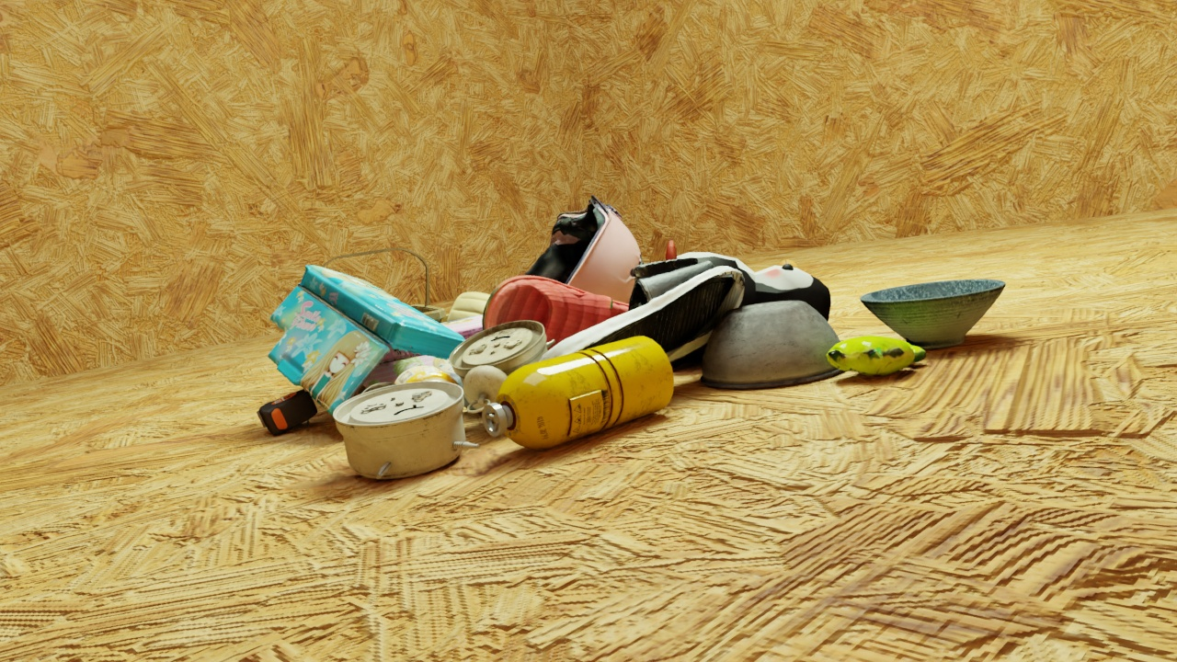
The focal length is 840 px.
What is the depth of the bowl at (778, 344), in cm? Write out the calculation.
Endpoints: (703, 353), (839, 340)
Actual size: about 13.6 cm
Apparent size = sqrt((839 - 703)^2 + (353 - 340)^2) = 137 px
Depth = focal length * actual size / apparent size = 840 * 13.6 / 137 = 83.4 cm
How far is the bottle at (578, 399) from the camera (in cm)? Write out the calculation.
Endpoints: (484, 425), (671, 364)
Actual size: about 16.2 cm
Apparent size = sqrt((671 - 484)^2 + (425 - 364)^2) = 197 px
Depth = focal length * actual size / apparent size = 840 * 16.2 / 197 = 69.1 cm
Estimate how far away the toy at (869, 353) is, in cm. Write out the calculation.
Endpoints: (826, 355), (925, 355)
Actual size: about 9.0 cm
Apparent size = 925 - 826 = 99 px
Depth = focal length * actual size / apparent size = 840 * 9.0 / 99 = 76.4 cm
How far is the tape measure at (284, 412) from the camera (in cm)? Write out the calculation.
Endpoints: (262, 424), (313, 401)
Actual size: about 6.2 cm
Apparent size = sqrt((313 - 262)^2 + (424 - 401)^2) = 56 px
Depth = focal length * actual size / apparent size = 840 * 6.2 / 56 = 93.0 cm
